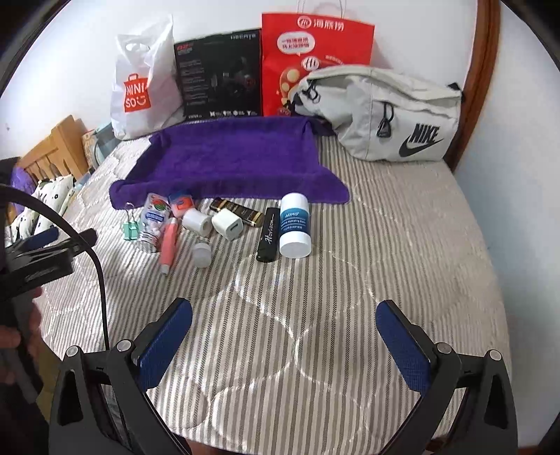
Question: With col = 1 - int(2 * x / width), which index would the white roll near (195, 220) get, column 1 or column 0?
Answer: Column 1.

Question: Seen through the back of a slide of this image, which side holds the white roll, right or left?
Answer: Right.

